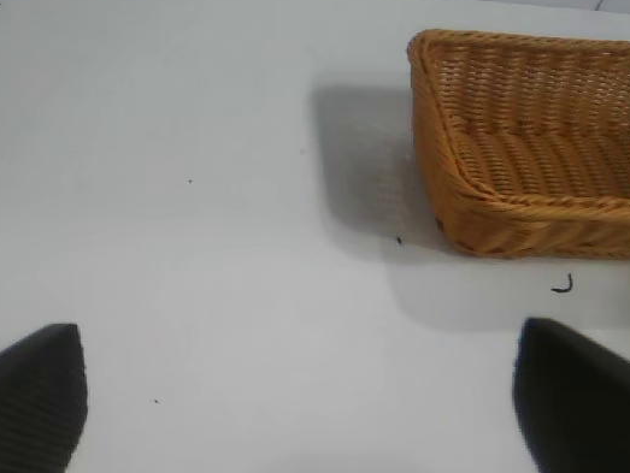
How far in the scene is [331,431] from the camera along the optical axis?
0.371m

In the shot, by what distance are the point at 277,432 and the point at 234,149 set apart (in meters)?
0.239

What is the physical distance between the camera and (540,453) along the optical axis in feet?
0.379

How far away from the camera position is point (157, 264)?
1.409ft

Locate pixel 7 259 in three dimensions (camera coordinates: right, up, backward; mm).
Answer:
(-205, -15, -415)

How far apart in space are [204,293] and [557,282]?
10.18 inches

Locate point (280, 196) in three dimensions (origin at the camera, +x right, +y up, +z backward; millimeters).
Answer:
(-27, 31, -484)

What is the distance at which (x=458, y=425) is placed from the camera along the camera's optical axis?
1.264ft

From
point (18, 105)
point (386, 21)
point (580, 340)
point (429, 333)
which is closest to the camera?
point (580, 340)

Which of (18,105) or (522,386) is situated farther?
(18,105)

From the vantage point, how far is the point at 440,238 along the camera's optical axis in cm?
47.8

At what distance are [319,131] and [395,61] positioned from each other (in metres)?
0.135

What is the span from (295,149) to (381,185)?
0.078 m

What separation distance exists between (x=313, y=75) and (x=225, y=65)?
0.082 metres

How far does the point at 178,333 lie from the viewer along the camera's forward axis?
398mm

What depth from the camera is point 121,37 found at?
578mm

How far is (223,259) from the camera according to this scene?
43.9 cm

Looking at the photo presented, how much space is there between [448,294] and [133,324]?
0.715 ft

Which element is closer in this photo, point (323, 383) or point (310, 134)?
point (323, 383)

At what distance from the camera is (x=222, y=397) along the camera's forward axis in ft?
1.231

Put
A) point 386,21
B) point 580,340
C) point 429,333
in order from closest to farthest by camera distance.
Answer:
point 580,340 < point 429,333 < point 386,21

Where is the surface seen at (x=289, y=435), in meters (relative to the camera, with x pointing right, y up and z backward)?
(-0.015, -0.117, -0.367)
